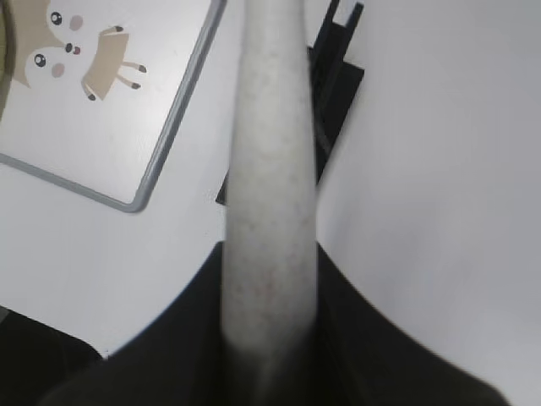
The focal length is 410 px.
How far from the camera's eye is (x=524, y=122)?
364mm

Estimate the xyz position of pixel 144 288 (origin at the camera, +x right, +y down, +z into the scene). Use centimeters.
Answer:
(-11.4, 9.0, 37.1)

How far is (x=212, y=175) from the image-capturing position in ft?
1.202

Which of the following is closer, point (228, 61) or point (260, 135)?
point (260, 135)

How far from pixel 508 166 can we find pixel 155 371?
1.250ft

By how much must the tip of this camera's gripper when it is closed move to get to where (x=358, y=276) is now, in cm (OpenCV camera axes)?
(7.9, 5.4, 25.2)

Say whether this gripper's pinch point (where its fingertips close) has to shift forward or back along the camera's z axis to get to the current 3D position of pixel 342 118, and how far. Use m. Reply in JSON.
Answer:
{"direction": "forward", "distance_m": 0.241}

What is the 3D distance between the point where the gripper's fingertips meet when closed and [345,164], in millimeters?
258

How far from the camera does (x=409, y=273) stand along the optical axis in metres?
0.373

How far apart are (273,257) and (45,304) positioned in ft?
1.193

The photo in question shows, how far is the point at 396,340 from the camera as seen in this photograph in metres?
0.072

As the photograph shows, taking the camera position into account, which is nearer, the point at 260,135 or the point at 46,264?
the point at 260,135

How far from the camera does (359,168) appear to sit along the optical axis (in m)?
0.367

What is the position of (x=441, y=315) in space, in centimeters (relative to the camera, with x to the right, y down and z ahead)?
(15.2, 11.5, 37.6)

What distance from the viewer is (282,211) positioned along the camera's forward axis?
0.083 metres

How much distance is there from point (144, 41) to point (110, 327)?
25.2cm

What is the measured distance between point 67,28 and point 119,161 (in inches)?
4.66

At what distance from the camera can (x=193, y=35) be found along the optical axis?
35.4 centimetres

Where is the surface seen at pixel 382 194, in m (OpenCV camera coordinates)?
(0.098, 0.006, 0.368)

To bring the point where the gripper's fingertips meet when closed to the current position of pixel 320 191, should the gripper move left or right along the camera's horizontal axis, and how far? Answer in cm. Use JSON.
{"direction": "right", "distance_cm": 4.4}

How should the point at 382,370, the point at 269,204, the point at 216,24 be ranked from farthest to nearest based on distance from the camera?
the point at 216,24 → the point at 269,204 → the point at 382,370

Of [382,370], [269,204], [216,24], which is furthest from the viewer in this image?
[216,24]

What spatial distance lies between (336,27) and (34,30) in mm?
264

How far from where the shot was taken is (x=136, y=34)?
0.353 metres

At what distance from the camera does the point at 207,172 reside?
366 mm

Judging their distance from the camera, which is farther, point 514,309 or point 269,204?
point 514,309

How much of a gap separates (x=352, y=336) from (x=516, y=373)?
399 mm
